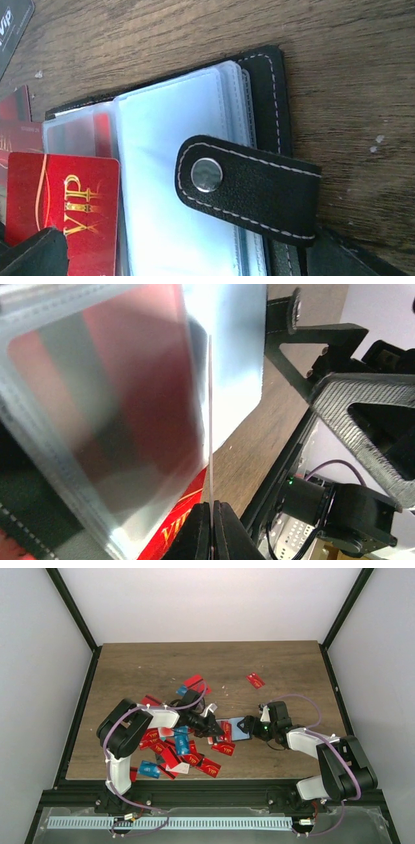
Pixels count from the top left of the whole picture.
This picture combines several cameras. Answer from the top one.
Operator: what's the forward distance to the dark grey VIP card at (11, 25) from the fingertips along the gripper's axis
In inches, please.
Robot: 7.0 in
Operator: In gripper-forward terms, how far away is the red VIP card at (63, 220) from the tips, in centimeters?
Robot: 3.6 cm
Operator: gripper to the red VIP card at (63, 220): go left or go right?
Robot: Left
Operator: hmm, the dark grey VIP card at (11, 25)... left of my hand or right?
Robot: Left
